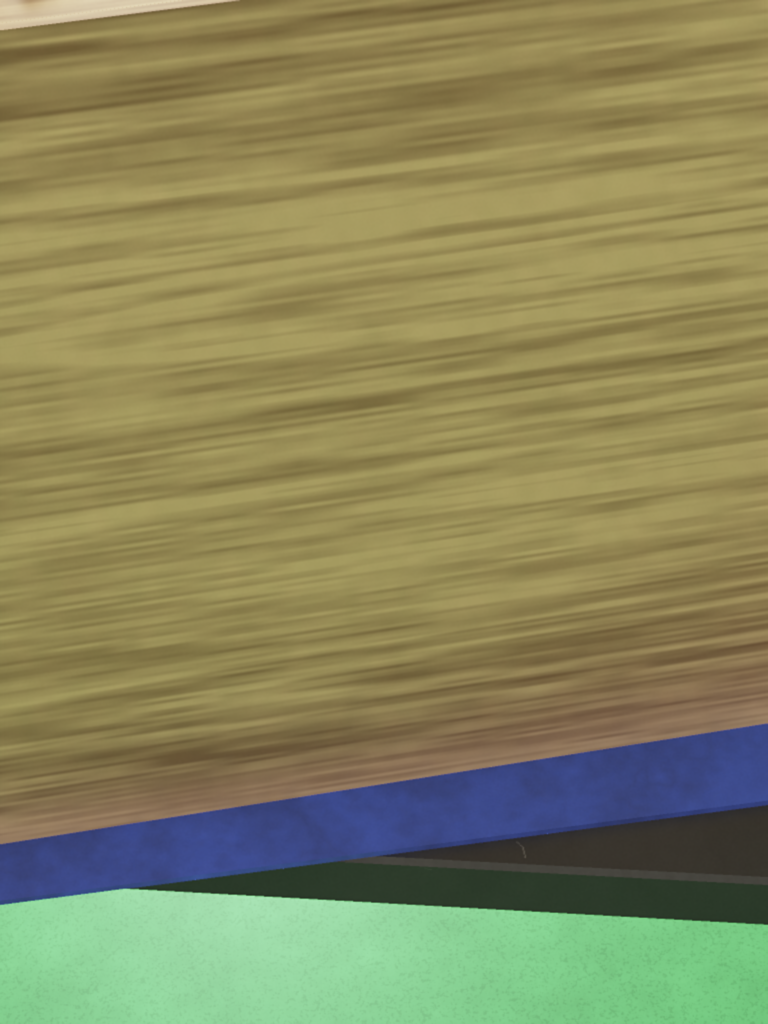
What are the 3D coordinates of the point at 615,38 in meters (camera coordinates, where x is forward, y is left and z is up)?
(0.602, -0.066, 0.135)

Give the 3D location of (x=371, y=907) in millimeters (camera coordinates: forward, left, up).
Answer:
(1589, 9, -298)

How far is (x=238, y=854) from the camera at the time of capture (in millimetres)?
778

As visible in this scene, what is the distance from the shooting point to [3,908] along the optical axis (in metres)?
1.607

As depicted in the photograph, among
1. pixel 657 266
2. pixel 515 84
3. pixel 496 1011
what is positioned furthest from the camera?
pixel 496 1011

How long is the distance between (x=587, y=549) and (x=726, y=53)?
19.3cm

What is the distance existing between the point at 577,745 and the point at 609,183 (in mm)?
252

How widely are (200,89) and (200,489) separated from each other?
5.81 inches

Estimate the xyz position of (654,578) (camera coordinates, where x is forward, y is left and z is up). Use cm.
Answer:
(75.0, -9.6, -2.4)

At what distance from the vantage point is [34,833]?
0.786m

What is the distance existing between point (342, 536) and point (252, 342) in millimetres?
89

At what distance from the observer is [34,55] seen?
1.893 ft

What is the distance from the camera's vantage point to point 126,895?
161.0cm

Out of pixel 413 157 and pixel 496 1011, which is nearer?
pixel 413 157

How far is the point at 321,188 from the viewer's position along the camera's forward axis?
62.0 cm

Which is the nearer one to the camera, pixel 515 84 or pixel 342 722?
pixel 515 84

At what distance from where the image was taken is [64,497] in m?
0.682

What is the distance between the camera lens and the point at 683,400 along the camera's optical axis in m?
0.697

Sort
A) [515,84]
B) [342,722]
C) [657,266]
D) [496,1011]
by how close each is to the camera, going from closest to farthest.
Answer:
[515,84], [657,266], [342,722], [496,1011]

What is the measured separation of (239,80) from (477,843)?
12.44 inches

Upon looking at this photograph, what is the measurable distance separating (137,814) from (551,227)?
28.6 cm

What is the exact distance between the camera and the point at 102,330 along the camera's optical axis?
0.641 metres
